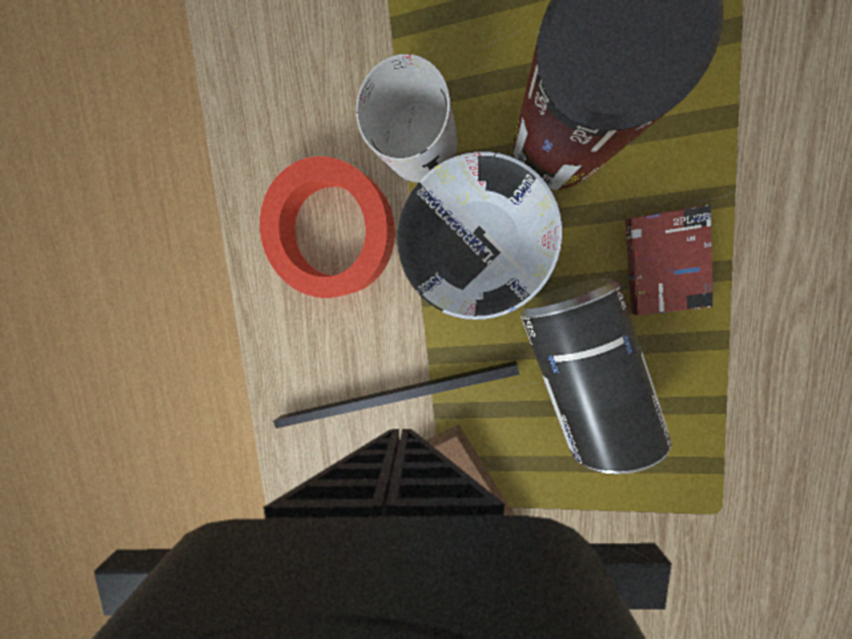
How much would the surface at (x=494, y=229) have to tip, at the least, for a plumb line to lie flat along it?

90 deg

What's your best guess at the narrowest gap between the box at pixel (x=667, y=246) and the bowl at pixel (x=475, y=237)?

6 cm

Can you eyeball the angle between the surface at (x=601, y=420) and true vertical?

72 deg

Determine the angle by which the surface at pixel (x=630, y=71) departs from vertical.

90 deg

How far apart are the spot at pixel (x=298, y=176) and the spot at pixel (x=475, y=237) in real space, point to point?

15 cm

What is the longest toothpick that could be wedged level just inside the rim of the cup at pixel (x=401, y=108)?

6 cm

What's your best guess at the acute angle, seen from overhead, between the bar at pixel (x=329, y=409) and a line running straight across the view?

17 deg

